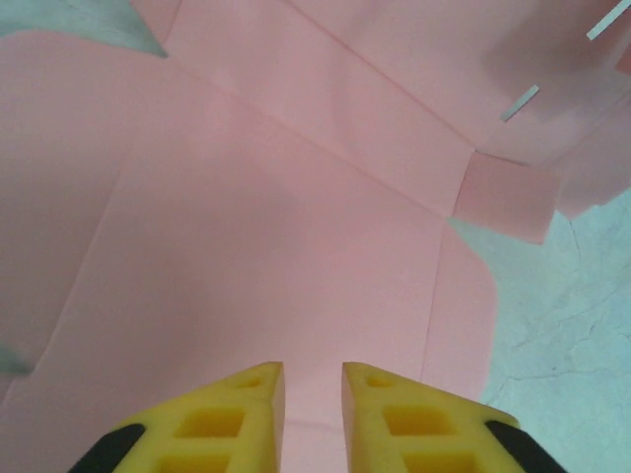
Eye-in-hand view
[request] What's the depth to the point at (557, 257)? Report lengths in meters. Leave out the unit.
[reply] 0.244
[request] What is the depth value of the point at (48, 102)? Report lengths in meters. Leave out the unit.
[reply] 0.119
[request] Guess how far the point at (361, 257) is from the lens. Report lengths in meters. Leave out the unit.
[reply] 0.167
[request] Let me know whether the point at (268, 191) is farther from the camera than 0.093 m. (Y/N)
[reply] Y
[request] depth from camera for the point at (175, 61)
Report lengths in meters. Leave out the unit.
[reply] 0.142
